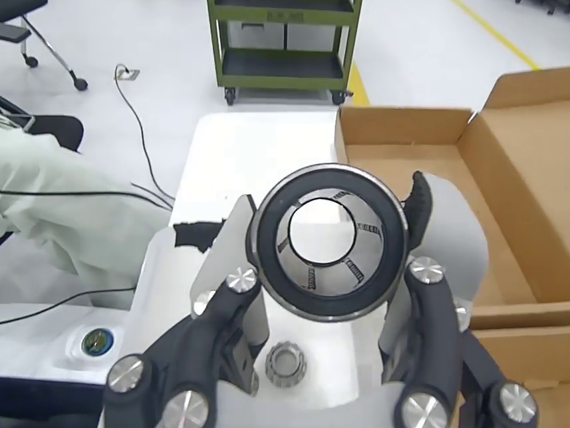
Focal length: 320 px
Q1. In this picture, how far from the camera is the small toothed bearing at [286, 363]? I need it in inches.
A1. 11.4

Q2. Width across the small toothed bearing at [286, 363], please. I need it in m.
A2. 0.038

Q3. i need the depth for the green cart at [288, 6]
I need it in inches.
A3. 55.4

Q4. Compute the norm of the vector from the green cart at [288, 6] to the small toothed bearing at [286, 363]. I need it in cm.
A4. 151.0

